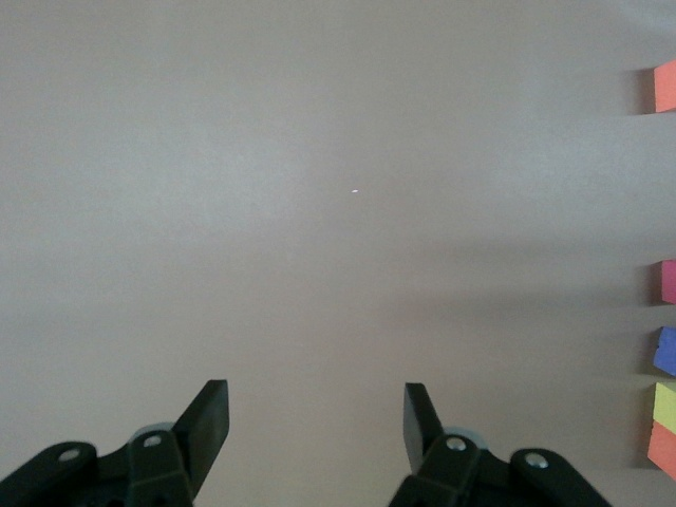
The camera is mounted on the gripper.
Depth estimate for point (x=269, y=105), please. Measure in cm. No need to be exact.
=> around 58 cm
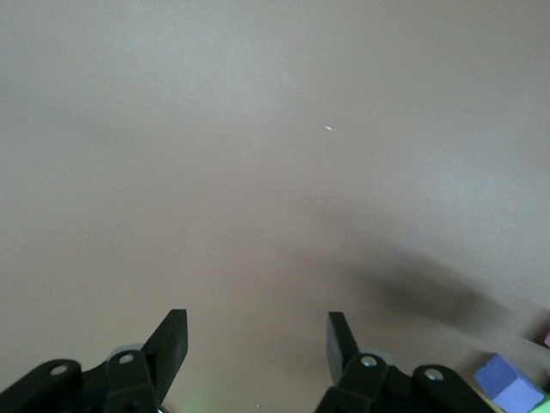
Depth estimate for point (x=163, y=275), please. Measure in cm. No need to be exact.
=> around 58 cm
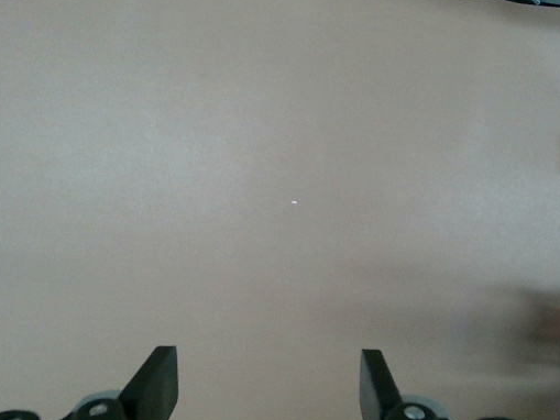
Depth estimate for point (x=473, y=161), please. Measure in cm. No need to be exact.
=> around 61 cm
